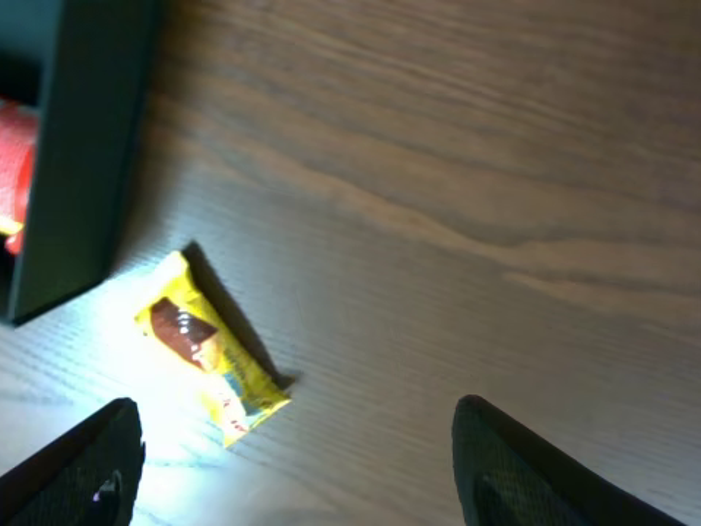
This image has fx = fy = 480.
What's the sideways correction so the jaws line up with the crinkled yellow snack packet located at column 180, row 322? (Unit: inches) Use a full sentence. To be in line with the crinkled yellow snack packet located at column 180, row 322, the fingertips should slide 2.5 in left.
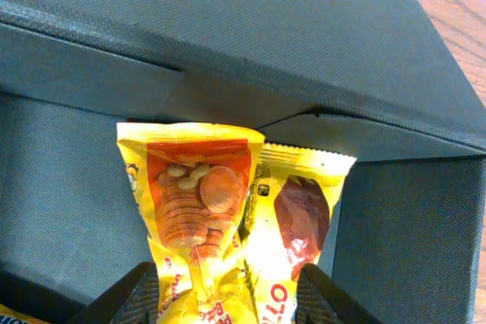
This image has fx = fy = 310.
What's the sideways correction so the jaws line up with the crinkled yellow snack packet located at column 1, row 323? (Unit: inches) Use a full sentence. To be in line with the crinkled yellow snack packet located at column 1, row 323, the fingertips should slide 3.2 in left.
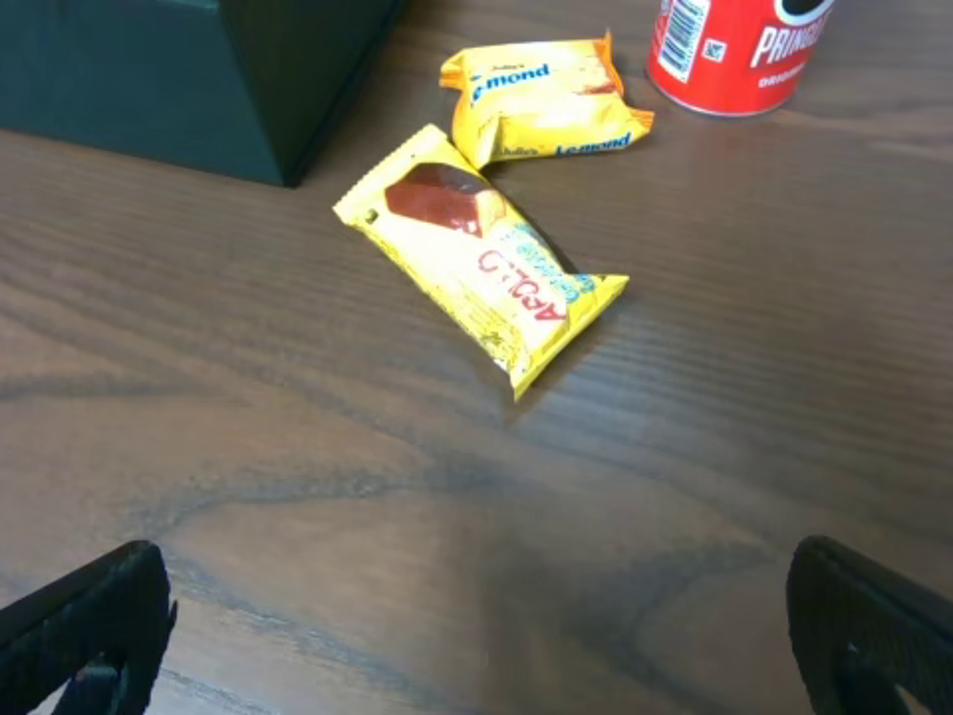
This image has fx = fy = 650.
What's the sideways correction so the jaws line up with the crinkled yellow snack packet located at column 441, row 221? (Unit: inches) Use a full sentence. To be in line with the crinkled yellow snack packet located at column 441, row 221, the fingertips should slide 0.4 in left.
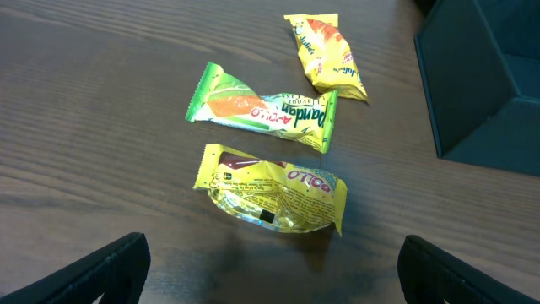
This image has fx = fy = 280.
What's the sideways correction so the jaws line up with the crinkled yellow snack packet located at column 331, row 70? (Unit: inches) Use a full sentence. To be in line with the crinkled yellow snack packet located at column 331, row 70, the fingertips should slide 2.2 in right.
